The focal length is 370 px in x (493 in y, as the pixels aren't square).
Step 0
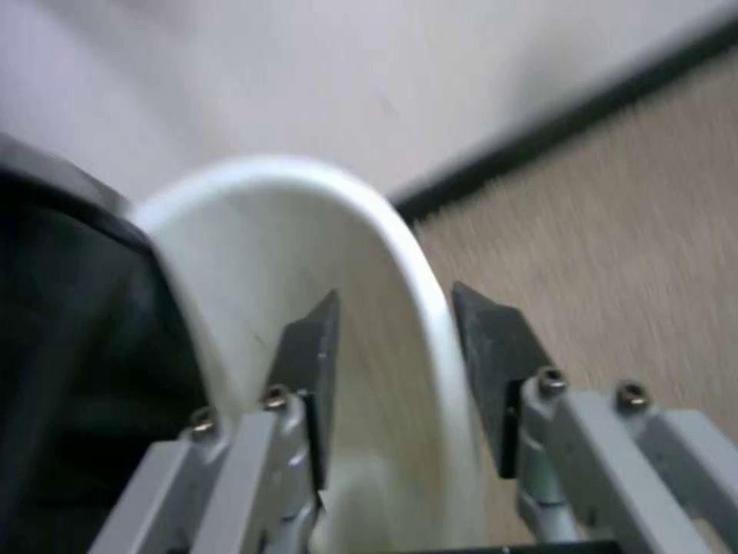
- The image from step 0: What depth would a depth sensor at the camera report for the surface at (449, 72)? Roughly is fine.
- 42 cm
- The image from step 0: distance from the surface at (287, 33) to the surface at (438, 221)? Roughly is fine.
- 26 cm
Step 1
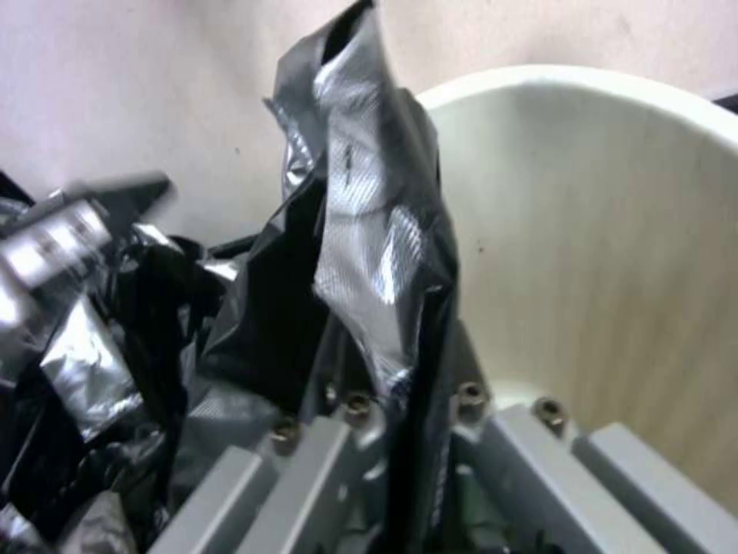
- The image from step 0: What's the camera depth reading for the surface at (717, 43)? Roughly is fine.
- 48 cm
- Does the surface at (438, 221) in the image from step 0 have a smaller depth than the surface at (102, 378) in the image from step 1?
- no
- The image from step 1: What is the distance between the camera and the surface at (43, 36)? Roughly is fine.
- 42 cm
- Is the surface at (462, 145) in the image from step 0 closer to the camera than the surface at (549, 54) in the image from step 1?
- no
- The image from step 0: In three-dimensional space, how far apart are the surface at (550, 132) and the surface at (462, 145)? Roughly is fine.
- 12 cm
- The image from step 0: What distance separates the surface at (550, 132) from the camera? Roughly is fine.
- 49 cm
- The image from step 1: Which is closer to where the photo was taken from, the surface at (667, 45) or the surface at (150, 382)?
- the surface at (667, 45)
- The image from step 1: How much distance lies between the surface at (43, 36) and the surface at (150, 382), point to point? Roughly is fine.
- 32 cm
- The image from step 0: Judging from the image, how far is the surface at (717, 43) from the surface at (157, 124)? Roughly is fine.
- 68 cm
